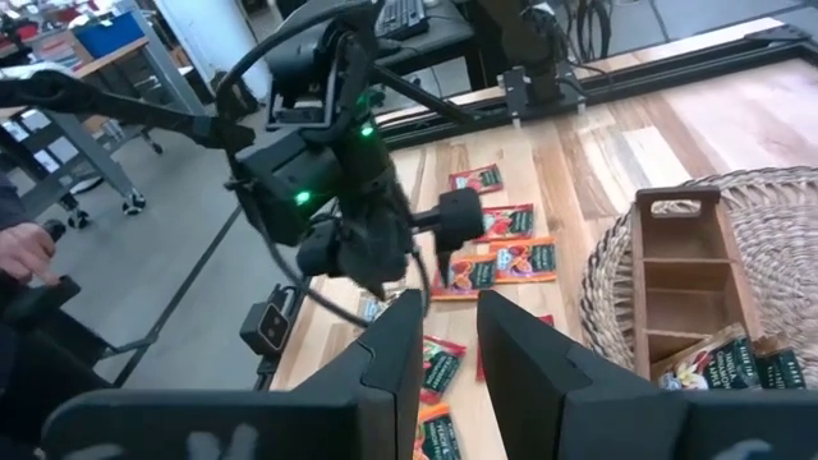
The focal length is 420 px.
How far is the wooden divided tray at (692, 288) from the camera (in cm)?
33.1
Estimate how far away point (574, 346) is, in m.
0.073
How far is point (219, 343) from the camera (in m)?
1.826
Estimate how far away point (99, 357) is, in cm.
189.6
